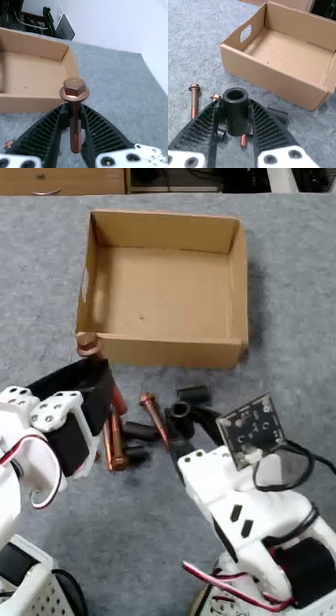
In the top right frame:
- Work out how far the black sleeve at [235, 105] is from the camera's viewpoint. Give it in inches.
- Approximately 4.8 inches
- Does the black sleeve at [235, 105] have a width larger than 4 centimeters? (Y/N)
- N
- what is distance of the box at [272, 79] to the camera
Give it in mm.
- Approximately 261 millimeters
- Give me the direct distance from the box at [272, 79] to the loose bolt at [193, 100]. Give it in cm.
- Approximately 14.0 centimeters
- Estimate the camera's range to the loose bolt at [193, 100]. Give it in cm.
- Approximately 27.8 centimeters
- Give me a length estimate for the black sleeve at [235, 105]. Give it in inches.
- Approximately 1.7 inches
